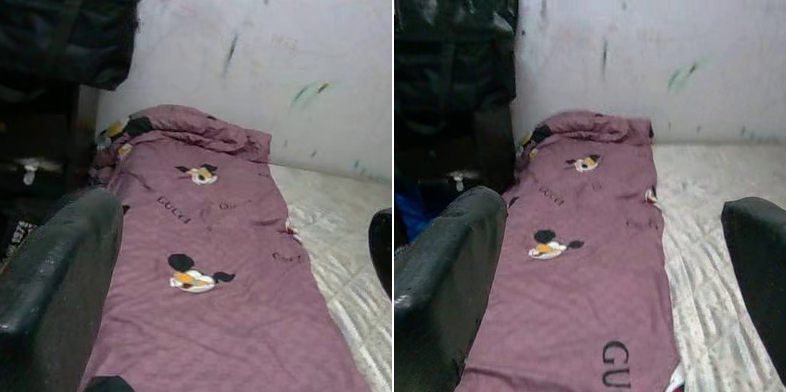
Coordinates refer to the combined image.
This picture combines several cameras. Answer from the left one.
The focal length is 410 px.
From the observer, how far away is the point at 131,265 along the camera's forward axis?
2.599ft

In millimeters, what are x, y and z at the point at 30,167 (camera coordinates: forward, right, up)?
(1081, -426, 74)

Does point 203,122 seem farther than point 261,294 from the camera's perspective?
Yes

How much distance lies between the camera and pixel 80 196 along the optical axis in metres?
0.093

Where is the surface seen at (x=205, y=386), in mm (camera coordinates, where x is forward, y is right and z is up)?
(570, 14, -266)

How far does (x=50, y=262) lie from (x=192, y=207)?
3.140ft

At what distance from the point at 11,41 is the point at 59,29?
0.103m

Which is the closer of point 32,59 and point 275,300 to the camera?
point 275,300

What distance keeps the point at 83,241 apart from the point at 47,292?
1.3cm

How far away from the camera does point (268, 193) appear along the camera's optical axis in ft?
3.875

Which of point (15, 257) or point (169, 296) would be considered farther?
point (169, 296)

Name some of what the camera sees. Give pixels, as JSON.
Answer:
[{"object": "marked white wall", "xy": [350, 53]}]

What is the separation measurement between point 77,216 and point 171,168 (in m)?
1.116

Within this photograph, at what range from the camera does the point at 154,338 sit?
63.6cm

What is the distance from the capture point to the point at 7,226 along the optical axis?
105.3 centimetres

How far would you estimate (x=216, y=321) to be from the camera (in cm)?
68.8

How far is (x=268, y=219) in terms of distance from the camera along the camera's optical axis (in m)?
1.031

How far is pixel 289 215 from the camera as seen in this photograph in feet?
3.789
